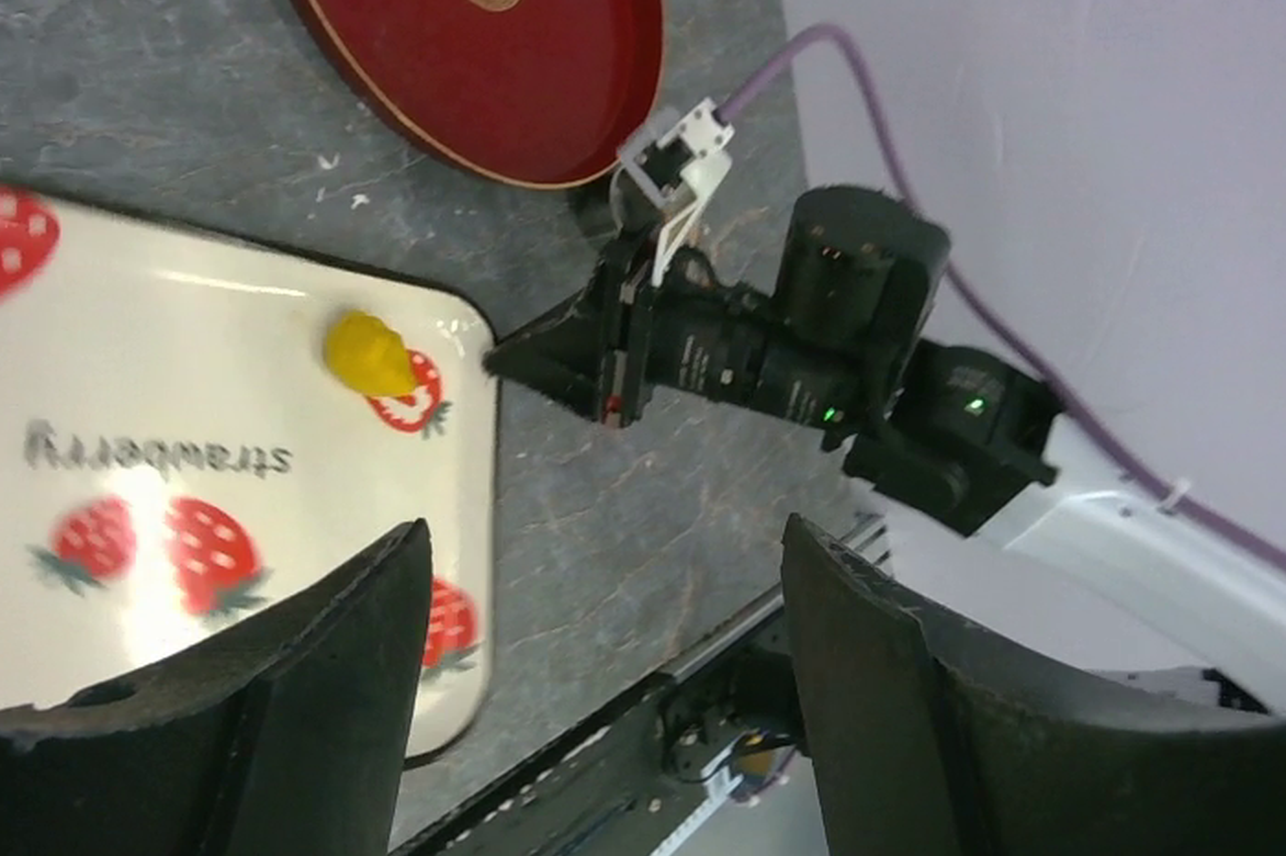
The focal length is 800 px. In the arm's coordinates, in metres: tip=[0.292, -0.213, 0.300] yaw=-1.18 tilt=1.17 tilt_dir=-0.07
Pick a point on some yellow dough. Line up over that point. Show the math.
Yellow dough: pixel (364, 349)
Spot straight below the gripper: (139, 524)
Offset right in the image ≈ 0.094 m
Offset up in the image ≈ 0.088 m
Image right, in the arm's axes = (cos(yaw), sin(yaw)) = (cos(-1.18), sin(-1.18)) = (0.381, -0.925)
Image up, in the arm's axes = (-sin(yaw), cos(yaw)) = (0.925, 0.381)
Move = offset right * image right + offset up * image up = 0.094 * (0.381, -0.925) + 0.088 * (0.925, 0.381) = (0.117, -0.053) m
New position = tip + move = (0.292, -0.213) + (0.117, -0.053) = (0.409, -0.266) m
Distance to move = sqrt(0.117^2 + (-0.053)^2) = 0.128 m
Lined up before the move (within 0.02 m)? 0.128 >= 0.02, so no
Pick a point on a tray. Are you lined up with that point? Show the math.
Tray: pixel (116, 465)
Spot straight below the gripper: (139, 524)
Offset right in the image ≈ -0.010 m
Offset up in the image ≈ 0.025 m
Image right, in the arm's axes = (cos(yaw), sin(yaw)) = (cos(-1.18), sin(-1.18)) = (0.381, -0.925)
Image up, in the arm's axes = (-sin(yaw), cos(yaw)) = (0.925, 0.381)
Move = offset right * image right + offset up * image up = -0.010 * (0.381, -0.925) + 0.025 * (0.925, 0.381) = (0.019, 0.019) m
New position = tip + move = (0.292, -0.213) + (0.019, 0.019) = (0.311, -0.194) m
Distance to move = sqrt(0.019^2 + 0.019^2) = 0.027 m
Lined up (within 0.02 m)? 0.027 >= 0.02, so no
